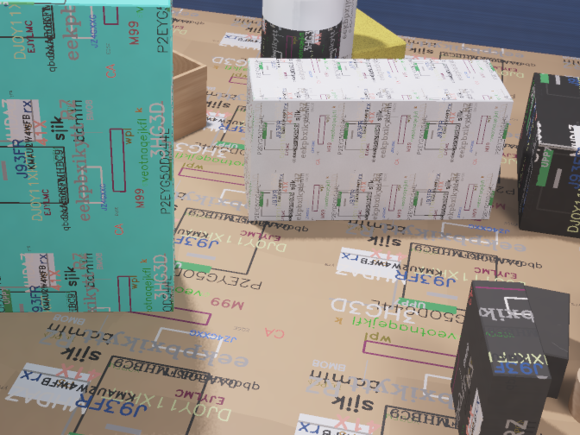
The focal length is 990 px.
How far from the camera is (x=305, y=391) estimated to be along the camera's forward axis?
57.5cm

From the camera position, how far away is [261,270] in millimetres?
667

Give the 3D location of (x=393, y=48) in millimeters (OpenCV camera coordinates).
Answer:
(93, -152, 892)

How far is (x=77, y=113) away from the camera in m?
0.54

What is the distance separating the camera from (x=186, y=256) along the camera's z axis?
0.68 metres

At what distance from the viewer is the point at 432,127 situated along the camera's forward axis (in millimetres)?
683

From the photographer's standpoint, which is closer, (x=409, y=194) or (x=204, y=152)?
(x=409, y=194)

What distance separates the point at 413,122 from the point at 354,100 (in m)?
0.05

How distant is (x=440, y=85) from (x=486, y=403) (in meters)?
0.27

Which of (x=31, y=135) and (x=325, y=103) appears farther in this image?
(x=325, y=103)

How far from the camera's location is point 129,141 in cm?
55.3

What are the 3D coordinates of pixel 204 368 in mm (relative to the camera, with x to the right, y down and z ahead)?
(-51, 90, 585)

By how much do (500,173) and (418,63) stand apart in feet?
0.42

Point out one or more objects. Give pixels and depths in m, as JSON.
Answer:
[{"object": "box", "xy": [499, 363], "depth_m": 0.485}]

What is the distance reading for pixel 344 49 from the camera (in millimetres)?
838

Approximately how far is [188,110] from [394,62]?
0.18 metres

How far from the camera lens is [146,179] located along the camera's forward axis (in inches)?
22.36

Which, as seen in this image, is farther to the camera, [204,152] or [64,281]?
[204,152]
